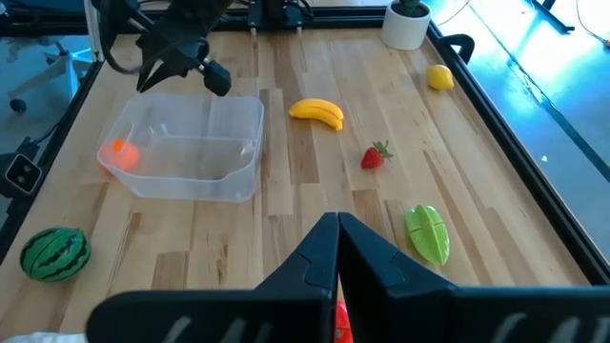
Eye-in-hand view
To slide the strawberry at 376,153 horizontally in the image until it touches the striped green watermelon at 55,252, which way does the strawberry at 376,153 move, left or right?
left
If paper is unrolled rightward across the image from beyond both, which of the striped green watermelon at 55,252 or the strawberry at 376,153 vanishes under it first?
the striped green watermelon
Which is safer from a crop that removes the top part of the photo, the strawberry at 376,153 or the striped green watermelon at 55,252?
the striped green watermelon
